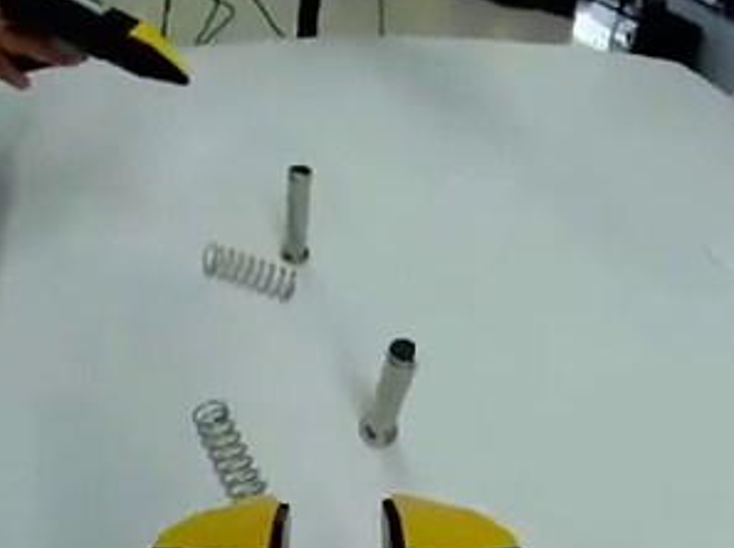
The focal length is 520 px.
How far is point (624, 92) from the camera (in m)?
0.617
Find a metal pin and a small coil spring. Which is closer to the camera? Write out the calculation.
Metal pin: at (399, 371), depth ~ 18.1 cm
Small coil spring: at (255, 272), depth ~ 27.9 cm
Compare the depths: 18.1 < 27.9
Answer: metal pin
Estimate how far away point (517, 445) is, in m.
0.216
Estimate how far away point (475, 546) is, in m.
0.083
